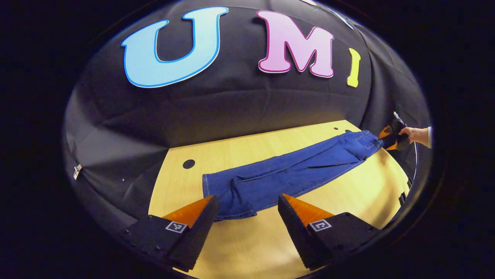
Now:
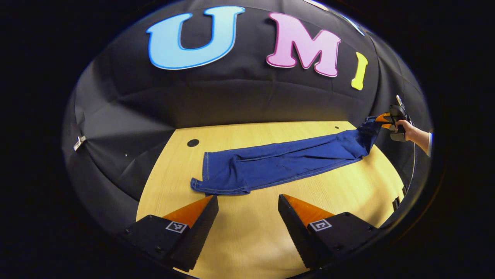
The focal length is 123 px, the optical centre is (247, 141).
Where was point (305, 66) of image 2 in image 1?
[301, 69]
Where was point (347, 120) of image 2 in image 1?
[344, 118]
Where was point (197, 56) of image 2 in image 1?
[179, 69]
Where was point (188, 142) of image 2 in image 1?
[183, 163]
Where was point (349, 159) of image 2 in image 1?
[353, 163]
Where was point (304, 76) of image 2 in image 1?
[300, 80]
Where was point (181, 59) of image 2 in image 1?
[160, 74]
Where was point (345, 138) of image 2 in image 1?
[346, 141]
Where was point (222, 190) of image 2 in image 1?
[228, 215]
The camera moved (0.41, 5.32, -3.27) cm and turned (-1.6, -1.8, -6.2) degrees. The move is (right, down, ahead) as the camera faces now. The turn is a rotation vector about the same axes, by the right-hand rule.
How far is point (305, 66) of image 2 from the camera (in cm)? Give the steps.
Same point in image 1: (301, 69)
Lens distortion: too large to triangulate
Estimated depth ~ 35.1 cm
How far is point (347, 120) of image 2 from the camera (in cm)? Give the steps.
Same point in image 1: (344, 118)
Lens distortion: too large to triangulate
Estimated depth ~ 66.0 cm
